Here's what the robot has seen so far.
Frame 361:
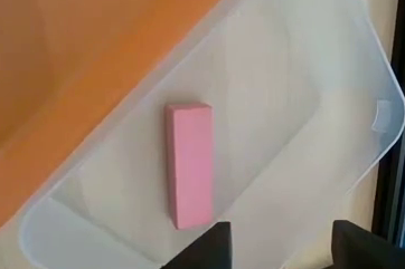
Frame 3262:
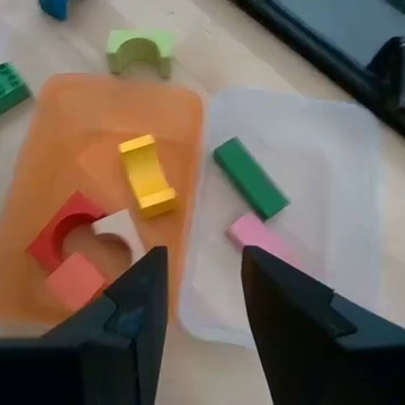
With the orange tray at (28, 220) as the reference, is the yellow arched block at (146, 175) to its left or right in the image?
Right.
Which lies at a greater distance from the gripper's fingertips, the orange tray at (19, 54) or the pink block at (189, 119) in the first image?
The orange tray.
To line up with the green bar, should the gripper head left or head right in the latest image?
Right.
